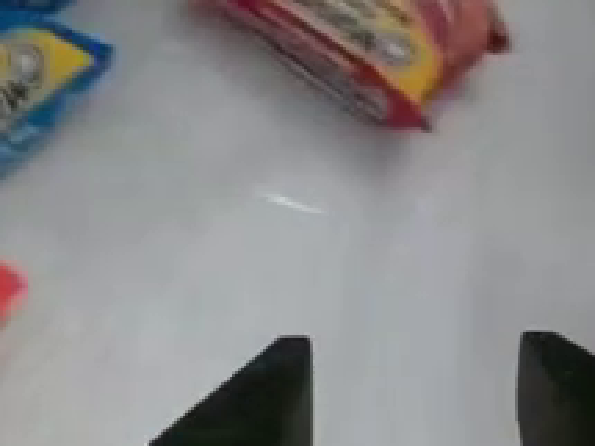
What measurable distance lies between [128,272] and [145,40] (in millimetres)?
135

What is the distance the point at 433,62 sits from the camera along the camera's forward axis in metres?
0.42

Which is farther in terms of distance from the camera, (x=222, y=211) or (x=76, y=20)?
(x=76, y=20)

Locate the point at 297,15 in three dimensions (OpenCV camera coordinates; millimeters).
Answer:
(0, -99, 425)

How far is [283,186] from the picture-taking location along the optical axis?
15.88 inches

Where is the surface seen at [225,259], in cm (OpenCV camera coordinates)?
(-2.9, 1.5, 37.1)

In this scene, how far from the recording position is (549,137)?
1.546ft

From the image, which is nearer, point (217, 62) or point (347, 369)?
point (347, 369)

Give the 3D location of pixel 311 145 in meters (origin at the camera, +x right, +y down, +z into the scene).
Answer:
(0.007, -0.037, 0.423)

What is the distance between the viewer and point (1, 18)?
38.6 centimetres

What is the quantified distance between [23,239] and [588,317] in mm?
247

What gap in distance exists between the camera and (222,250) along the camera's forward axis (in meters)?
0.37

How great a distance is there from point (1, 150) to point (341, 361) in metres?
0.16

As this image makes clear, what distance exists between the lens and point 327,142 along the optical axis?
427 mm

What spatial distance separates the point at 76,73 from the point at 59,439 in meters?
0.16

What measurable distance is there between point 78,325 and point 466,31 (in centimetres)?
23.9

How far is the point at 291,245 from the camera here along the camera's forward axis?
0.39 metres

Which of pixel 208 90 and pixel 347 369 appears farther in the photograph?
pixel 208 90

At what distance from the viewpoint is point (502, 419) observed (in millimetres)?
360

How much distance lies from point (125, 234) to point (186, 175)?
0.138 feet

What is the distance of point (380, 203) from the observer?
1.355ft
